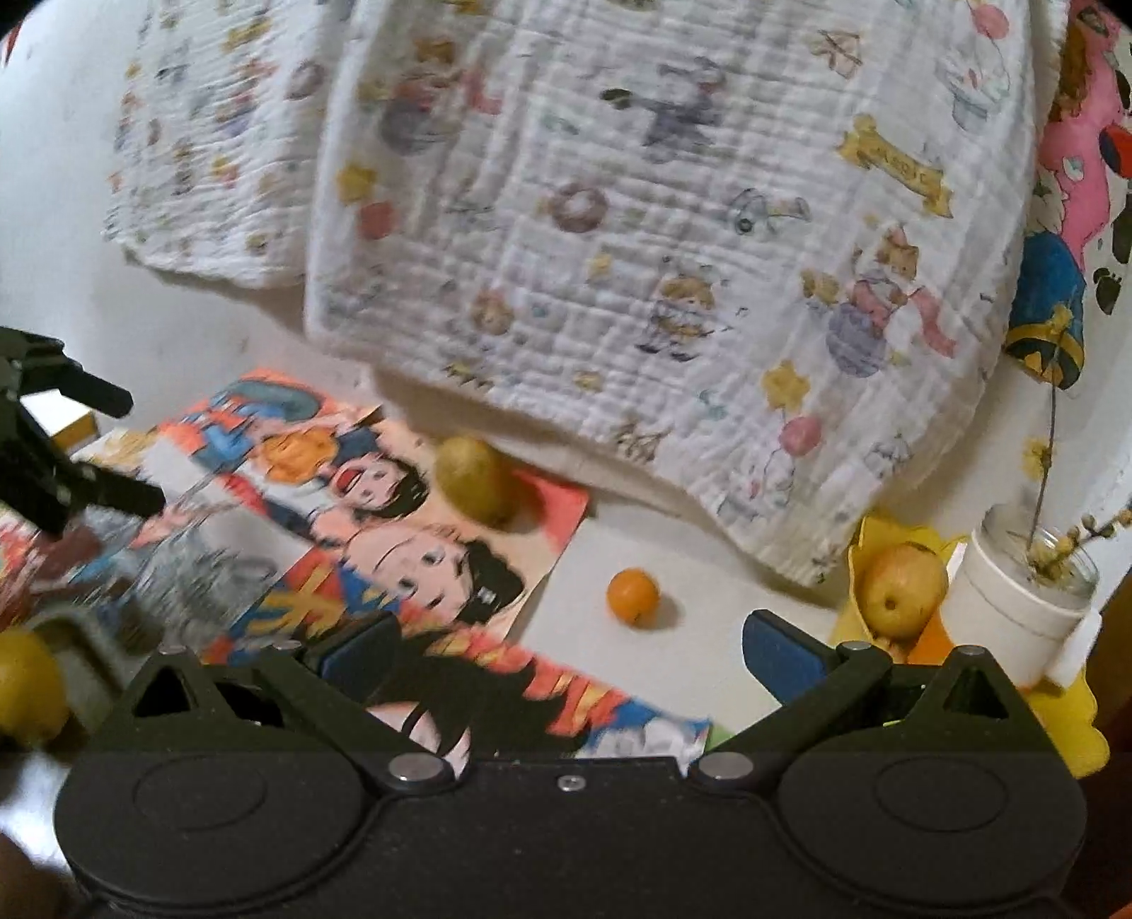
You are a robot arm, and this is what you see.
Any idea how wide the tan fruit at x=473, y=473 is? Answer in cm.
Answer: Probably around 6.6 centimeters.
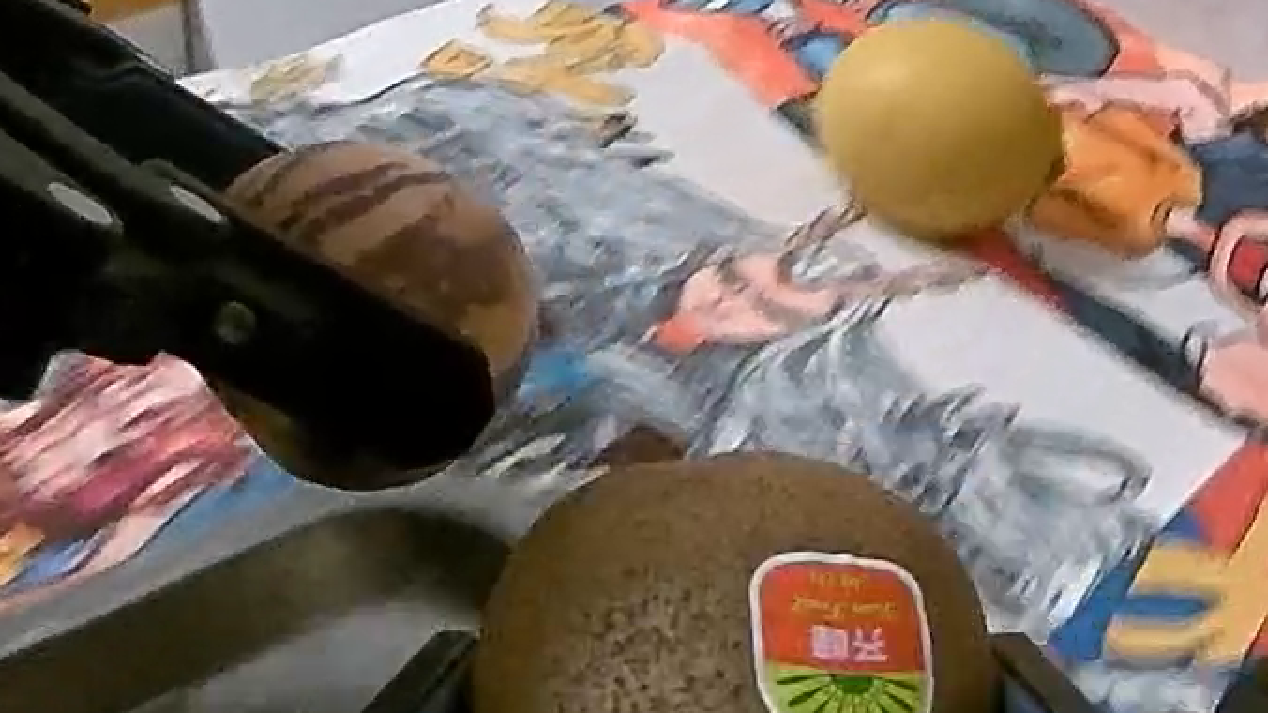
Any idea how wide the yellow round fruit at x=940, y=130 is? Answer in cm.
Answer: Probably around 5.5 centimeters.
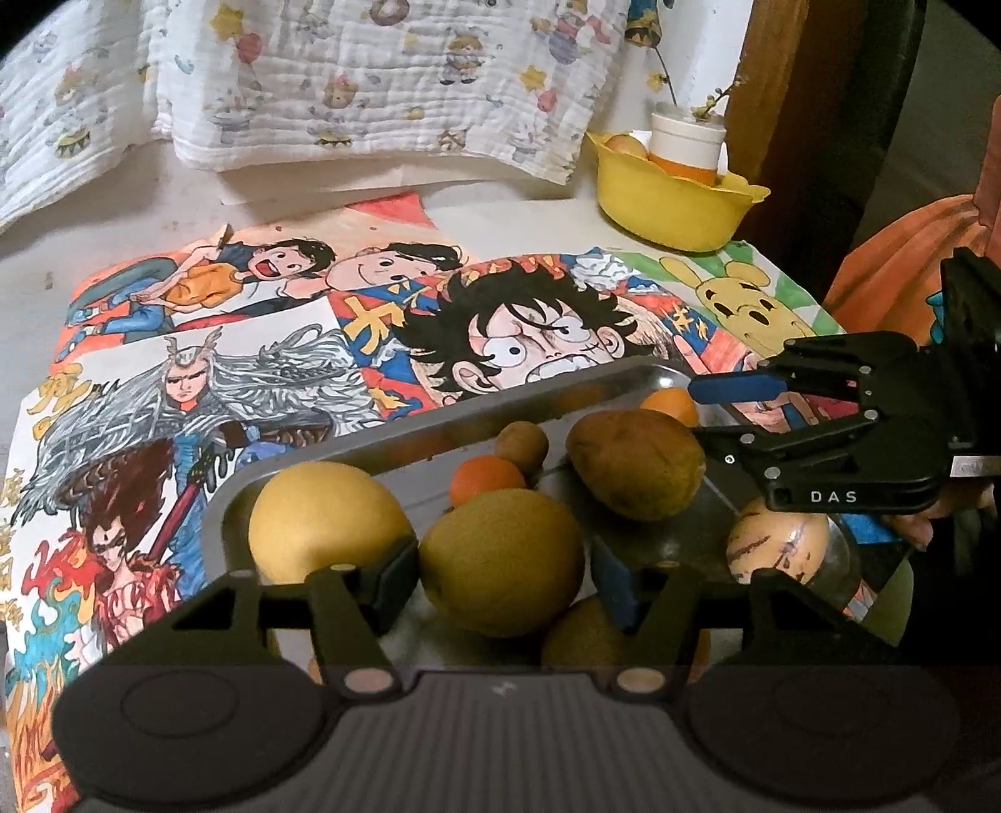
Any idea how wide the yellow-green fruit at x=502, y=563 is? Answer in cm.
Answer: Probably around 5.1 centimeters.
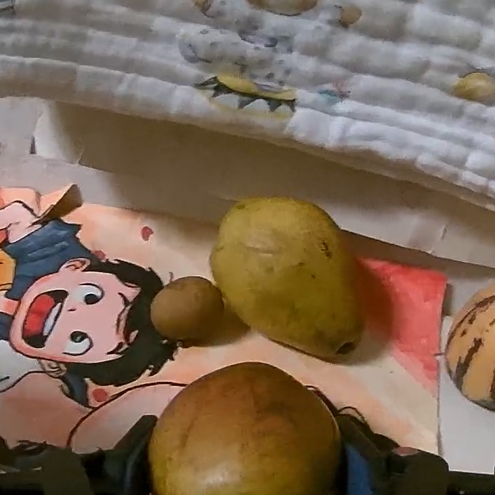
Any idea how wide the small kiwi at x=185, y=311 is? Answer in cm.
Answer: Probably around 3.0 centimeters.
